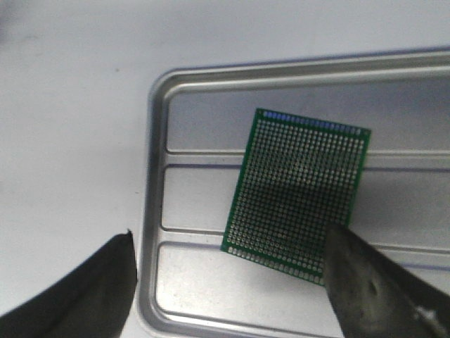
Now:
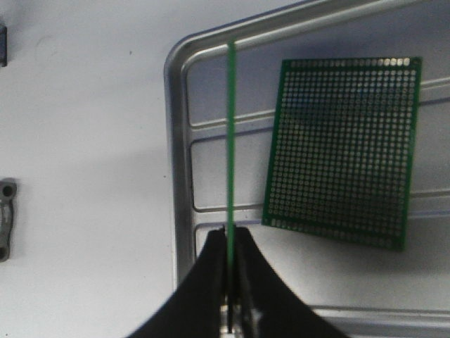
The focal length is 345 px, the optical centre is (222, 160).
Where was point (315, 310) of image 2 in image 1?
[255, 329]
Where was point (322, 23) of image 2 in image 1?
[294, 83]
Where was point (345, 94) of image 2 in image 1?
[305, 149]
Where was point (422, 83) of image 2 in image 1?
[368, 152]
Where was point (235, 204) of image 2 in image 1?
[198, 228]
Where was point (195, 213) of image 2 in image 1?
[161, 231]
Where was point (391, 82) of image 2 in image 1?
[344, 146]
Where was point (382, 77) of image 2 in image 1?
[336, 140]
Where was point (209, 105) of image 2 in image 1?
[187, 135]
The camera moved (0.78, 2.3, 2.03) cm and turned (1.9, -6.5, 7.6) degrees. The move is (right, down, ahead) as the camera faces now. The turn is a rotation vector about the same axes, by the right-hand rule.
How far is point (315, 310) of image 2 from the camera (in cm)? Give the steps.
In image 1: (255, 329)
Lens distortion: small
With the camera's turn undone = (255, 329) rotated by (-1.9, 6.5, -7.6) degrees = (320, 338)
Disparity in y = 338 - 310 = 28 px
Pixels from centre = 338 - 160 = 178 px
Depth = (focal length · move down - pixels from centre · move ahead) / disparity = (345 · 2.3 - 178 · 2.03) / 28 = (793.5 - 361.34) / 28 = 432.16 / 28 = 15.4 cm
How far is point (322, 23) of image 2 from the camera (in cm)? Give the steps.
In image 1: (294, 83)
Lens distortion: small
With the camera's turn undone = (294, 83) rotated by (-1.9, 6.5, -7.6) degrees = (325, 81)
Disparity in y = 81 - 23 = 58 px
Pixels from centre = 81 - 160 = -79 px
Depth = (focal length · move down - pixels from centre · move ahead) / disparity = (345 · 2.3 - (-79) · 2.03) / 58 = (793.5 - (-160.37)) / 58 = 953.87 / 58 = 16.4 cm
